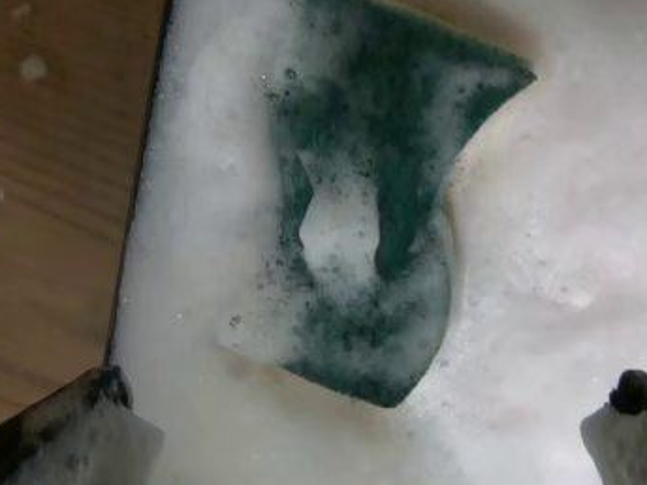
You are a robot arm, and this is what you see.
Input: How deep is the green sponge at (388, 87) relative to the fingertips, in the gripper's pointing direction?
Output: around 0.101 meters
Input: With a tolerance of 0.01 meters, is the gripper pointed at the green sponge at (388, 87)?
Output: nope
